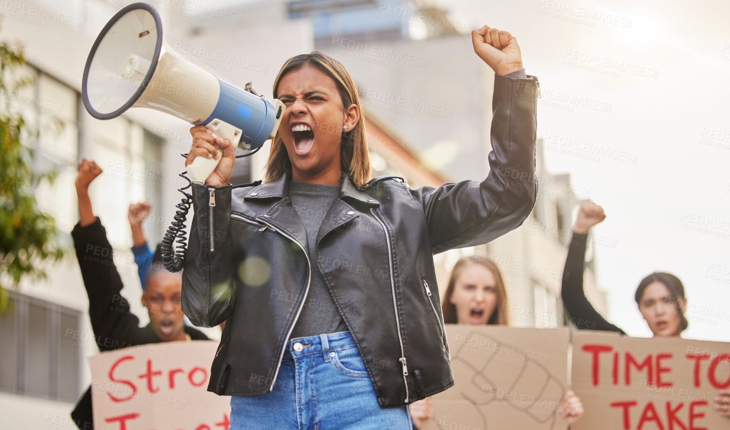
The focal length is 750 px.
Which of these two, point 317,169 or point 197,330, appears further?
point 197,330

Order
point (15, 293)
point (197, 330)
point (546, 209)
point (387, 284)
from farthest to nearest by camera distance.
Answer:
point (546, 209)
point (15, 293)
point (197, 330)
point (387, 284)

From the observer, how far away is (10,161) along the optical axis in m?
4.06

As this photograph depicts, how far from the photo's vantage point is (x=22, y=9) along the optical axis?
8.73 m

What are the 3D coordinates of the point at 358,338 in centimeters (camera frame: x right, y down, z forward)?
(-1, 29, 174)

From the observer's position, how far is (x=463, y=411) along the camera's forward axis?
3444 mm

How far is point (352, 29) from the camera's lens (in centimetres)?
2489

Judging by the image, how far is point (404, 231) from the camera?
189 centimetres

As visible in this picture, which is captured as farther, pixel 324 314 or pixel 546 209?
pixel 546 209

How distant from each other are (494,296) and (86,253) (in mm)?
2052

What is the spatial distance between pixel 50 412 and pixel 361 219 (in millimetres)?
8469

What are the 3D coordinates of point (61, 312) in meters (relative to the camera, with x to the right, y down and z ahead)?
(-3.81, 1.22, 9.45)

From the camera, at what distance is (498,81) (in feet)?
6.20

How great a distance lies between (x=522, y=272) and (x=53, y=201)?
13.9m

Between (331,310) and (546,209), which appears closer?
(331,310)

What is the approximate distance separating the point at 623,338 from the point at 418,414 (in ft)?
3.47

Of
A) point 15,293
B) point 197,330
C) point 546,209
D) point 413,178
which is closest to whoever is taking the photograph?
point 197,330

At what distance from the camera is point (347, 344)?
5.74 ft

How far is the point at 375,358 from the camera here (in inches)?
68.0

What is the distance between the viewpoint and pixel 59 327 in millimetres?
9401

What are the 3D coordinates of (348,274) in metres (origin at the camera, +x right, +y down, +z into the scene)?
(-0.04, 0.14, 1.80)

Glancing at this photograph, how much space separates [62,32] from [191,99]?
27.8ft

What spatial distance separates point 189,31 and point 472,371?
1230 cm
